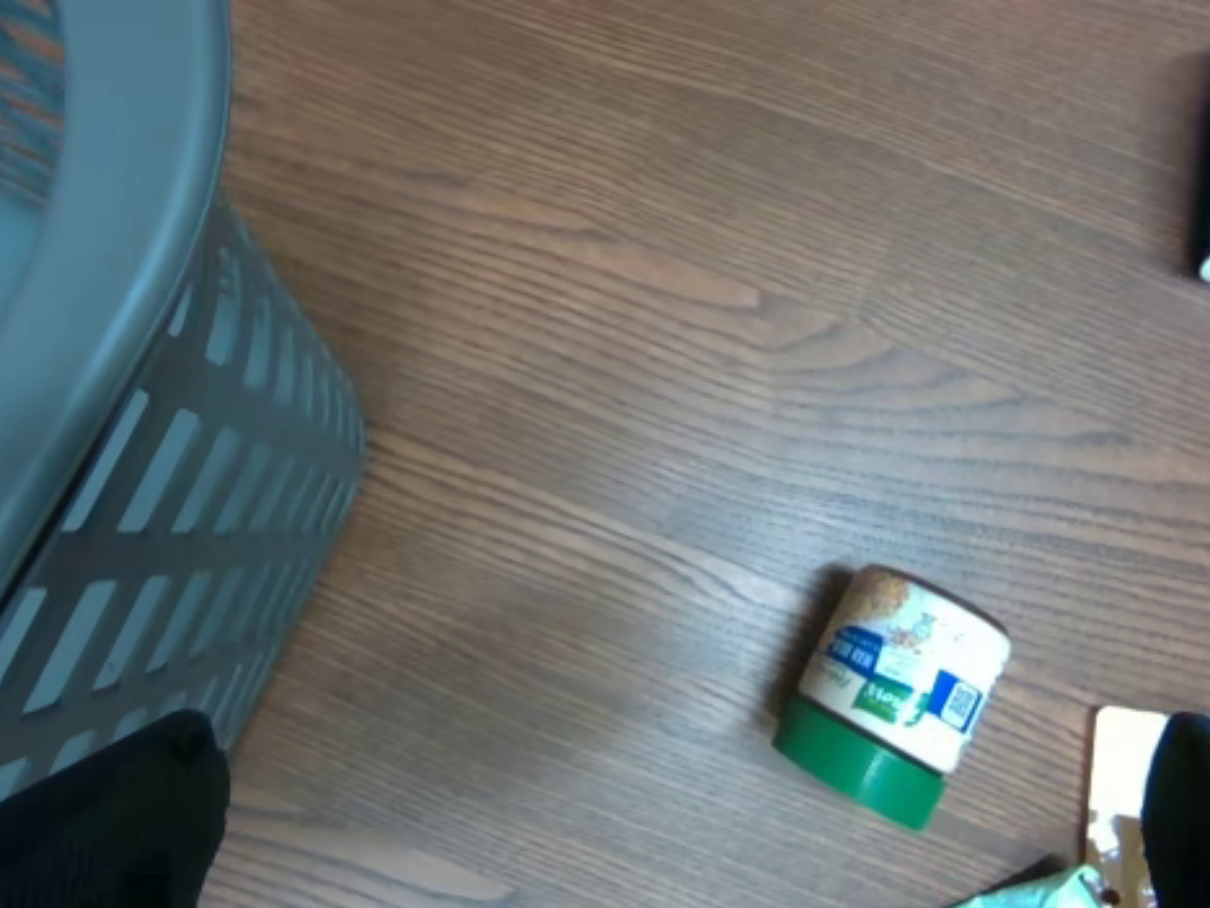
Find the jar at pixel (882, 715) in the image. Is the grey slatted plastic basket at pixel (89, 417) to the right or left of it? Left.
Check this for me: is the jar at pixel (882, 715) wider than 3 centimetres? Yes.
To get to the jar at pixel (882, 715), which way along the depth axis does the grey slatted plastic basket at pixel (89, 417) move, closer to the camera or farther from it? Farther.
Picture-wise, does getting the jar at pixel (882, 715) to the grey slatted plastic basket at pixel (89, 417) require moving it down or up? Up.
